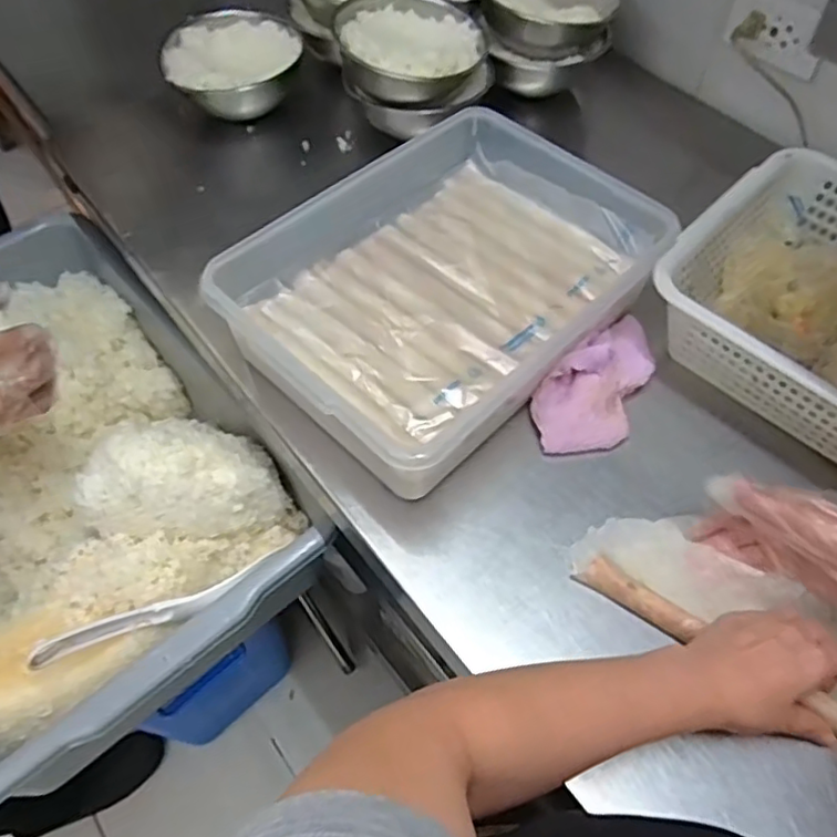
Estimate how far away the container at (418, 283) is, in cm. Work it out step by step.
Edges: (298, 408), (573, 154)
Physical span ≈ 34.1 cm
Span in the image = √((573 − 298)² + (408 − 154)²) = 374 px
Focal length ≈ 680 px
Depth = focal length × physical span / span in the image = 680 × 34.1 / 374 = 62.0 cm
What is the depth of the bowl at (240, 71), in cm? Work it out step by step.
Edges: (159, 54), (303, 54)
Physical span ≈ 17.2 cm
Span in the image = 303 − 159 = 144 px
Depth = focal length × physical span / span in the image = 680 × 17.2 / 144 = 81.2 cm
